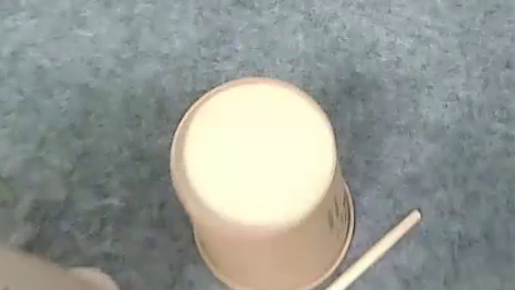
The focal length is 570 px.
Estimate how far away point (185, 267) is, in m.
0.262
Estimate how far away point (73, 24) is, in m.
0.289
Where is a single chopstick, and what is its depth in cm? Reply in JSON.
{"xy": [368, 259], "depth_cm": 26.4}
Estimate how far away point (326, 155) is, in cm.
18.6
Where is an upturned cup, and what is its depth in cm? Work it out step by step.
Location: (261, 179)
Edges: (185, 209), (339, 167)
Apparent size = √((339 − 185)² + (209 − 167)²) = 160 px
Physical size ≈ 5.2 cm
Depth = focal length × physical size / apparent size = 570 × 5.2 / 160 = 18.5 cm
